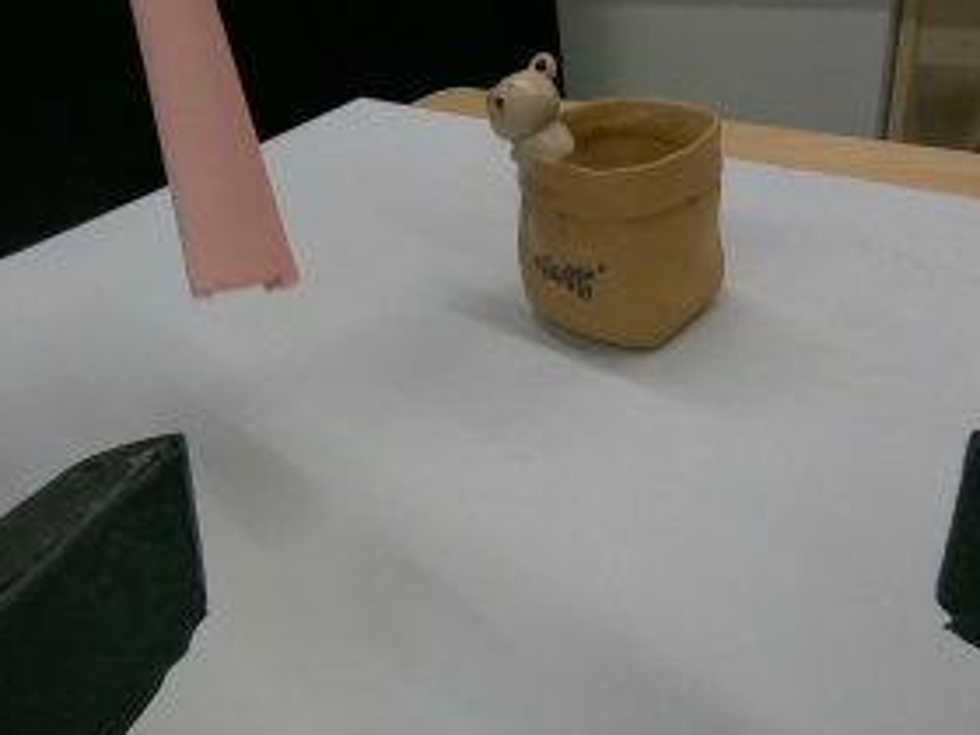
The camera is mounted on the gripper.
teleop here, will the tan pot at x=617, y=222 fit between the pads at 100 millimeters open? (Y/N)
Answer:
Y.
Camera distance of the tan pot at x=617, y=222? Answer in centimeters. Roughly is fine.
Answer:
27
